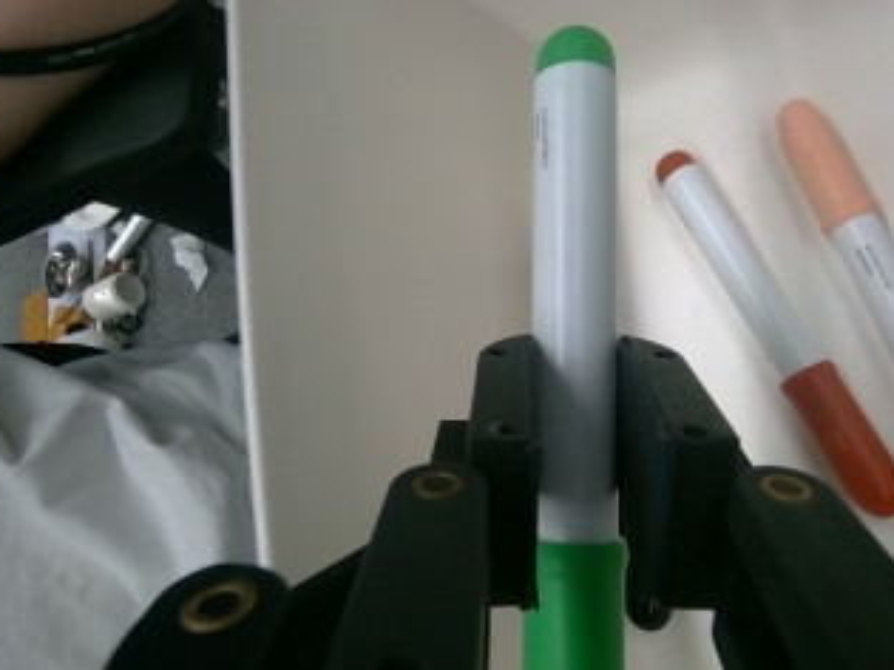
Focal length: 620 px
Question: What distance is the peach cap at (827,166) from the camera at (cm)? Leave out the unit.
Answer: 19.3

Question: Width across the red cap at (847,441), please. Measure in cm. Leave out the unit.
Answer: 1.3

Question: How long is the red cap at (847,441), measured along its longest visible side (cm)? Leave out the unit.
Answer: 4.6

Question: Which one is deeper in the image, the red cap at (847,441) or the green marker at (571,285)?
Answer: red cap

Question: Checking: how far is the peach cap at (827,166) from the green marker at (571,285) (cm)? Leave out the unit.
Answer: 14.4

